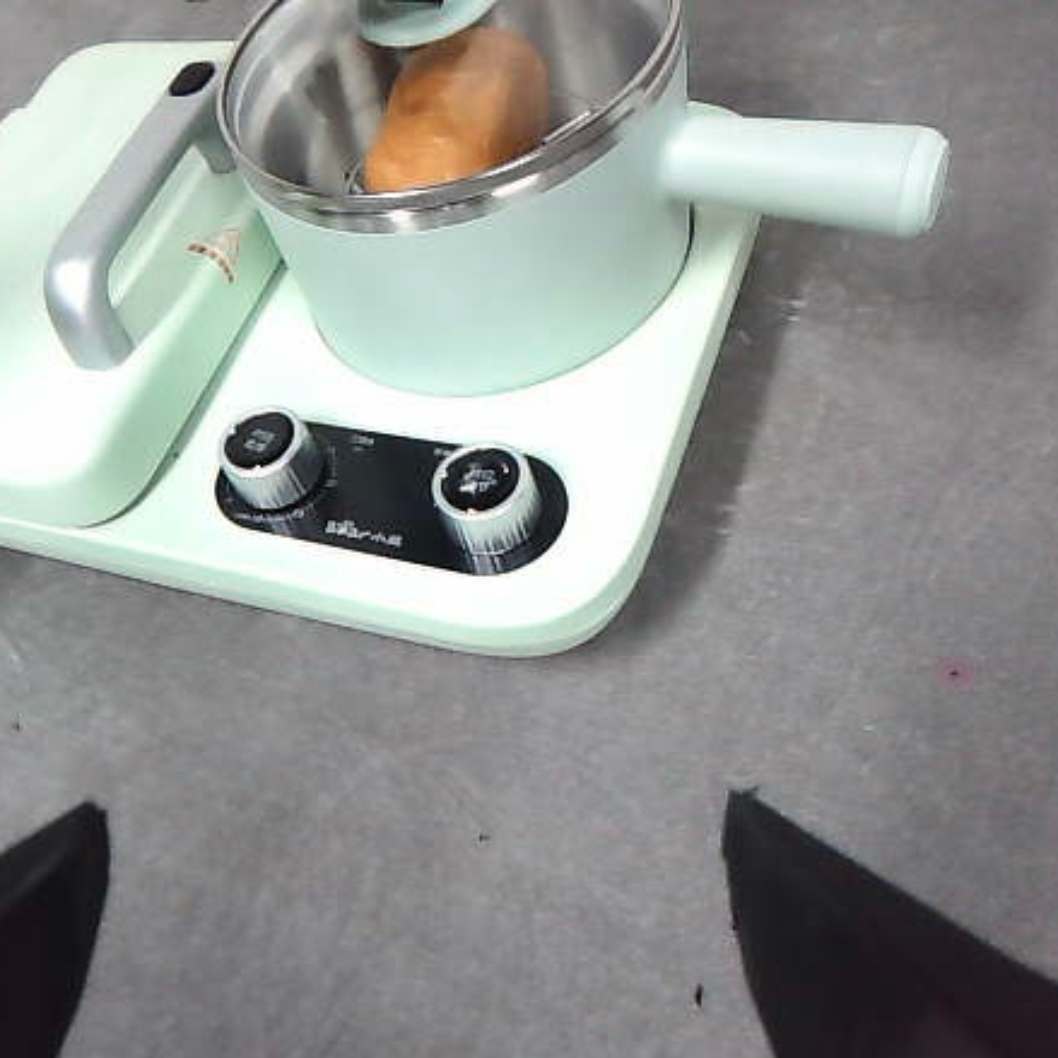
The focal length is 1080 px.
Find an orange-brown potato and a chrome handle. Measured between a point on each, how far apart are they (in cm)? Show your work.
Orange-brown potato: pixel (468, 109), depth ≈ 35.8 cm
Chrome handle: pixel (75, 287), depth ≈ 38.6 cm
Gap in the image plane ≈ 14.7 cm
Depth gap = 38.6 - 35.8 = 2.8 cm
Distance = √(gap in the image plane² + depth gap²) = √(14.7² + 2.8²) = 15.0 cm
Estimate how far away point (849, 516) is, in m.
0.395
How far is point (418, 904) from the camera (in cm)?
35.8
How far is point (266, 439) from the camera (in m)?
0.385
